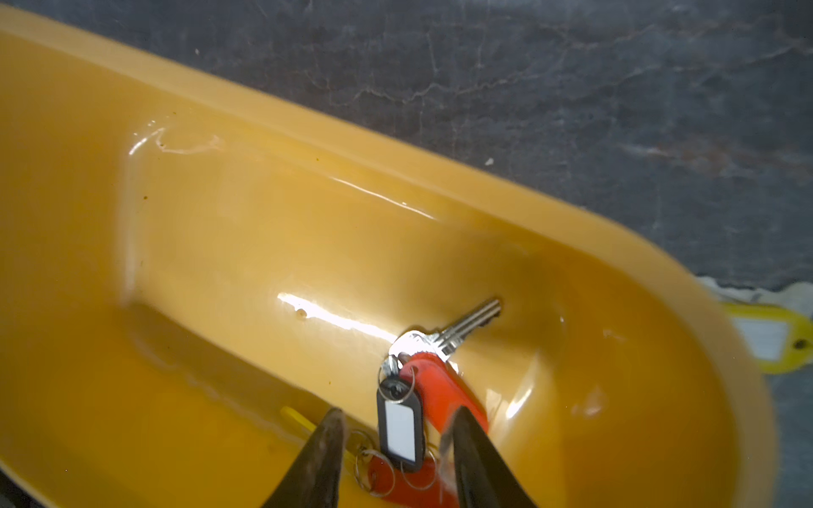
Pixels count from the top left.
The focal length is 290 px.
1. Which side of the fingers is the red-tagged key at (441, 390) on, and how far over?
1.8 cm right.
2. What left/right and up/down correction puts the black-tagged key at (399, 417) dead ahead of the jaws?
Jog 0.1 cm left and 3.3 cm down.
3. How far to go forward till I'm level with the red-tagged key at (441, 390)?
2.4 cm.
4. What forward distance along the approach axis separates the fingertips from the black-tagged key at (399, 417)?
The black-tagged key at (399, 417) is 2.2 cm ahead.
